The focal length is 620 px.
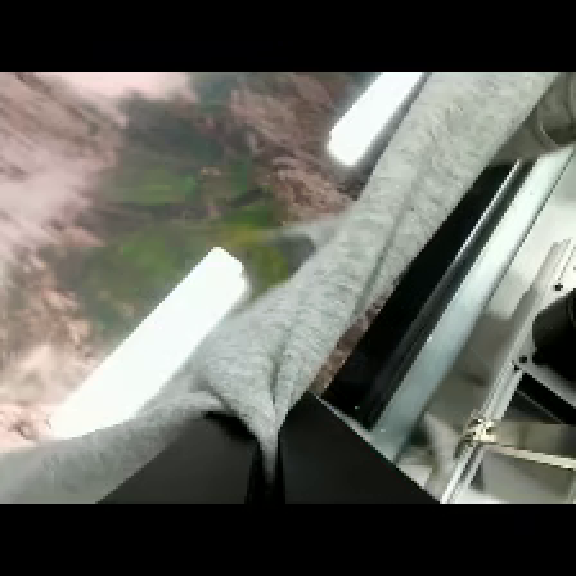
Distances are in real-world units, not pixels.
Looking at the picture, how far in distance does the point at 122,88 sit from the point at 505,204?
544 mm

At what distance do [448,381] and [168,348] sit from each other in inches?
12.88

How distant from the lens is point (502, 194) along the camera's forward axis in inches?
34.54

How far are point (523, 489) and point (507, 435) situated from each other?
8.8 cm

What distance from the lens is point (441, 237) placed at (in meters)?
0.830

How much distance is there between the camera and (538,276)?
82.3 cm

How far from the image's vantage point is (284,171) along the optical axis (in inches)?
31.51

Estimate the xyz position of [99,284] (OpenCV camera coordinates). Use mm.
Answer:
(-186, -15, 678)

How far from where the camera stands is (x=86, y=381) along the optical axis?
0.631 meters

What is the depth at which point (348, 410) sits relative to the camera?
69.5 centimetres

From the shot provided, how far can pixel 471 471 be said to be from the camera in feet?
2.182

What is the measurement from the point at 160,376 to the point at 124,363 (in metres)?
0.040

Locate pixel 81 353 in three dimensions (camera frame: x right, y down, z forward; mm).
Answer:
(-195, 58, 642)

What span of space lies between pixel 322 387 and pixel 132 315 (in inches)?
8.92

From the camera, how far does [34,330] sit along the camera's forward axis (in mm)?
641

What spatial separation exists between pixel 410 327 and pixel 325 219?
0.172m

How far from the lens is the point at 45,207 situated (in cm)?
70.2

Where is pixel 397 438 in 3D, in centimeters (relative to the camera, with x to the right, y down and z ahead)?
(14.2, 15.5, 68.0)
